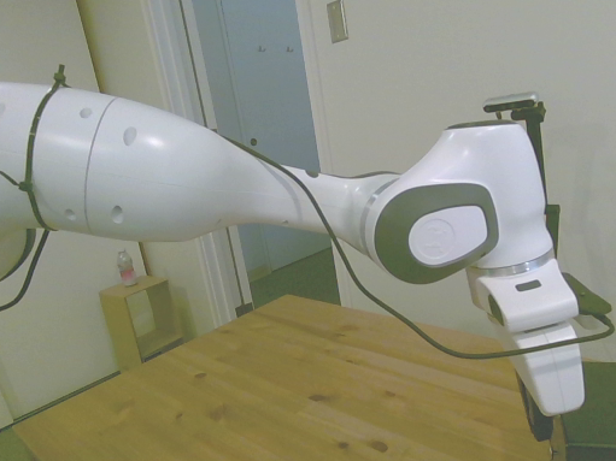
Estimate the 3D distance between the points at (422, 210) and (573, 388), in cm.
19.4
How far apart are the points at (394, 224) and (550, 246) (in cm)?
15.5
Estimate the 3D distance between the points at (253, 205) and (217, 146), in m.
0.086
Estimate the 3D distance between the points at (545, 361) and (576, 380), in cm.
3.0
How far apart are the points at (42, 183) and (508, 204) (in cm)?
35.7
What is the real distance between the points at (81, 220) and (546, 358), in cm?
37.6
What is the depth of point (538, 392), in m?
0.399
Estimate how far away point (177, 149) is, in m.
0.351
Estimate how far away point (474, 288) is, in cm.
46.8
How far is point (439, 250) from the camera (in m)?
0.398
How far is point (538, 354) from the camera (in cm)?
39.5
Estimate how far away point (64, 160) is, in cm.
31.9
